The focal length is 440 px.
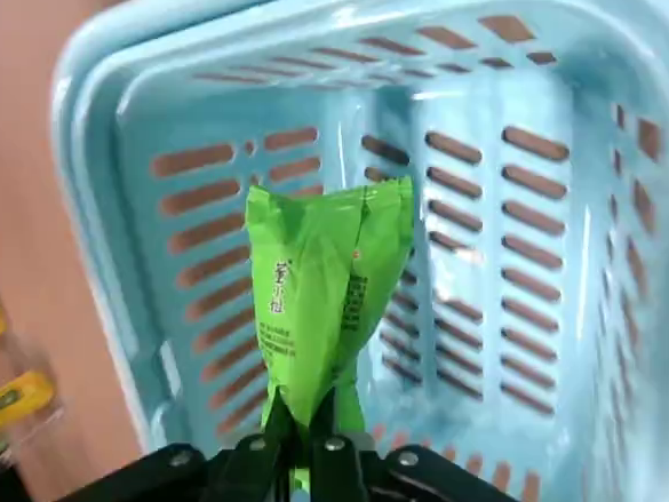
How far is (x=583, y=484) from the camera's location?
25.9 centimetres

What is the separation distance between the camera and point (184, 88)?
0.608 ft

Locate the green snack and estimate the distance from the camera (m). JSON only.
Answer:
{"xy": [326, 284], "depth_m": 0.125}

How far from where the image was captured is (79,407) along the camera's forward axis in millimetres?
764

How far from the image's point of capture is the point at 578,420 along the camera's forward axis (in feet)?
0.947

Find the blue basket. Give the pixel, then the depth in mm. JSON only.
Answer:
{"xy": [76, 79], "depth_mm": 161}

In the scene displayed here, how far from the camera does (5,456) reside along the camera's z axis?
851mm

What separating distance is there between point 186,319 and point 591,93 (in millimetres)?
238

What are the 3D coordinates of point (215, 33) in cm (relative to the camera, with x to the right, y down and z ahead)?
(-3.6, -6.5, 13.3)

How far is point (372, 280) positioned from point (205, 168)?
13.8 centimetres

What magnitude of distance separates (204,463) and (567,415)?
0.272 m

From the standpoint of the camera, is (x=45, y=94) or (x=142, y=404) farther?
(x=45, y=94)

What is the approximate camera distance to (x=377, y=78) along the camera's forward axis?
0.239 m

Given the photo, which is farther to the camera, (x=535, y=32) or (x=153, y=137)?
(x=153, y=137)

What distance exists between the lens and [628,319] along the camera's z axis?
14.8 cm

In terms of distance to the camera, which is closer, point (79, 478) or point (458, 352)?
point (458, 352)

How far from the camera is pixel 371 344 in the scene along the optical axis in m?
0.367

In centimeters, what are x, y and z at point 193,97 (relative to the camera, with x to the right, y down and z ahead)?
(-6.3, -6.9, 19.9)

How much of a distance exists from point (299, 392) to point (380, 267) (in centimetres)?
4.3
